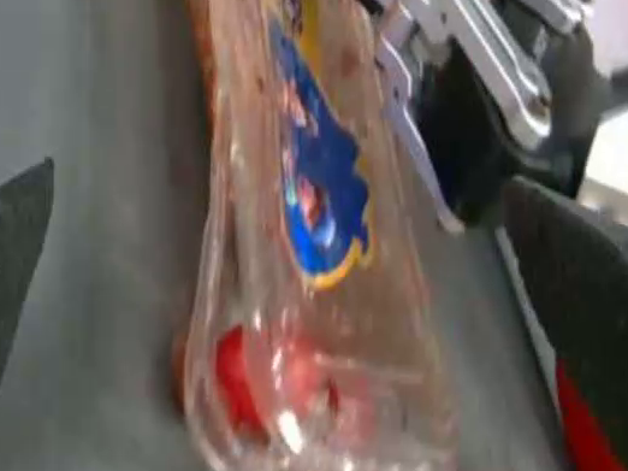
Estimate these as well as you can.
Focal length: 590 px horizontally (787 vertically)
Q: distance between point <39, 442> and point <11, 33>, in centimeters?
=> 8.6 centimeters
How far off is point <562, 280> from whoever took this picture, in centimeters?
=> 11.7 centimeters
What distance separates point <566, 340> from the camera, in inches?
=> 4.6 inches
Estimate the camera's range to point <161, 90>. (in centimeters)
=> 19.7 centimeters
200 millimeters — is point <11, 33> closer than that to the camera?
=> yes
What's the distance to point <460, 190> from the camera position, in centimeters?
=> 19.7 centimeters
